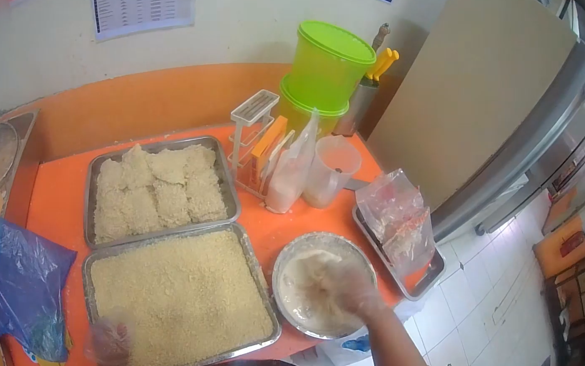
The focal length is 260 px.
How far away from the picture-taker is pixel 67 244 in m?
0.434

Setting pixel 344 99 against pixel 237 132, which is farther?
pixel 344 99

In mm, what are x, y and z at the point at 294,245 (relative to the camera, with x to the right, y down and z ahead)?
(5, 134, 541)

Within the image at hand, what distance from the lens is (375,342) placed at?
14.00 inches

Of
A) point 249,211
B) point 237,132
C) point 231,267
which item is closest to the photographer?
point 231,267

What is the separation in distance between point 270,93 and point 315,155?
192 mm

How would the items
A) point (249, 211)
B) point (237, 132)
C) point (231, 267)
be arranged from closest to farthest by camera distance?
point (231, 267) → point (237, 132) → point (249, 211)

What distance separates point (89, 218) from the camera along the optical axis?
0.458 meters

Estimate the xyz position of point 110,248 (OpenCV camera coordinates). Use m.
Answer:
(-0.391, 0.136, 0.439)

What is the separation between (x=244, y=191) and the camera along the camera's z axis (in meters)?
0.646

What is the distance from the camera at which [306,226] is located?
2.190ft

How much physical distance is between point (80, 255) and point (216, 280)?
1.139ft

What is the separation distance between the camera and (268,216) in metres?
0.641

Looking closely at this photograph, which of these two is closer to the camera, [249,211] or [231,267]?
[231,267]

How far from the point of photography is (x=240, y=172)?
647mm

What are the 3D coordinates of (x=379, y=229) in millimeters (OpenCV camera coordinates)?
(211, 109, 587)

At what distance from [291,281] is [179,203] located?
1.001ft

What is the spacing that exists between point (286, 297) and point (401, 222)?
33.4cm

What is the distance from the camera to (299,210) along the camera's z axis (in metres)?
0.682

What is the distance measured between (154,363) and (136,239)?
261mm

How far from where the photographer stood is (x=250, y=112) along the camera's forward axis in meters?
0.549

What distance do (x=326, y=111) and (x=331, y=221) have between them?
0.990 feet
